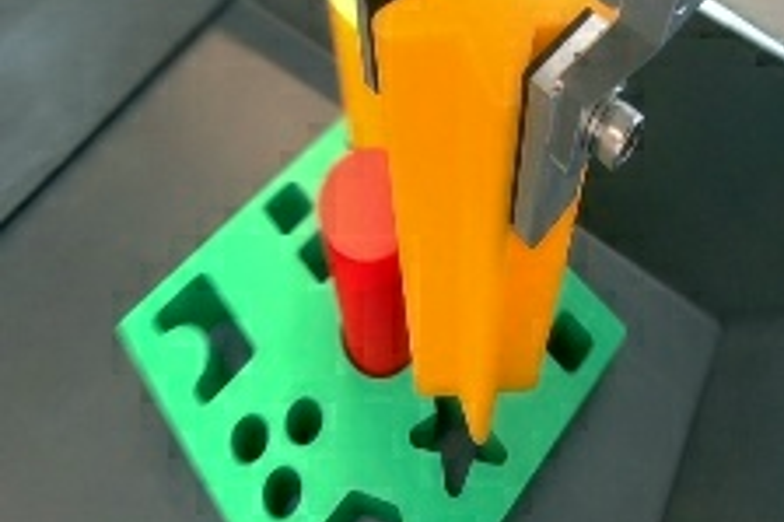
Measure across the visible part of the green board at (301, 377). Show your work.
Real span ~ 23.7 cm
Edge pixels: (164, 284), (502, 515)
Span in pixels = sqrt((502 - 164)**2 + (515 - 284)**2) = 409 px
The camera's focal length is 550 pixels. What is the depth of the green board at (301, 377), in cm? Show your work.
Distance = focal length * real span / span in pixels = 550 * 23.7 / 409 = 31.9 cm
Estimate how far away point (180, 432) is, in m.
0.315
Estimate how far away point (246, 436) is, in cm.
32.9
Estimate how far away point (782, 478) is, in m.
0.309
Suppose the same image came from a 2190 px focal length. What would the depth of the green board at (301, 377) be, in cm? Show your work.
Distance = focal length * real span / span in pixels = 2190 * 23.7 / 409 = 126.9 cm
